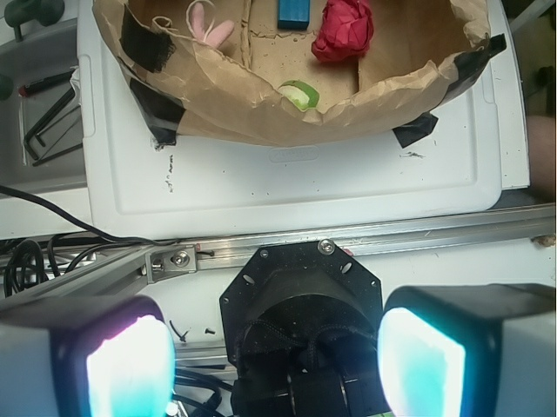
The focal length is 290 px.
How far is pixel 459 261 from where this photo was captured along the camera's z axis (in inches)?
10.85

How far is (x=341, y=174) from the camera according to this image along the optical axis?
27.8cm

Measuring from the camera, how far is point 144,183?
27.9 centimetres

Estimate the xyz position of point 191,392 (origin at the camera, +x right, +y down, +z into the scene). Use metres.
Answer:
(-0.072, 0.178, 0.273)

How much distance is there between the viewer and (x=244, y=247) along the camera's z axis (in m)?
0.275

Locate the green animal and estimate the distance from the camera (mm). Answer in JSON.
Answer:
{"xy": [300, 95], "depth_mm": 261}

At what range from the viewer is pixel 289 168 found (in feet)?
0.913

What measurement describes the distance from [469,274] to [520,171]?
0.397 ft

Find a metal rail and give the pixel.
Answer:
(348, 244)

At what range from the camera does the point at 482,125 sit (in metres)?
0.277

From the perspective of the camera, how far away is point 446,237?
0.274 meters

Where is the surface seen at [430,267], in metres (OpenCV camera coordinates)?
(0.163, 0.054, 0.276)

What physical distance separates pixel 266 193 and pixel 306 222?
0.157ft

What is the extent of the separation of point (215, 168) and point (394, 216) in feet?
0.591

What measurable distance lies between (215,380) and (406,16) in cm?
39.9

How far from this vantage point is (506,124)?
277 mm
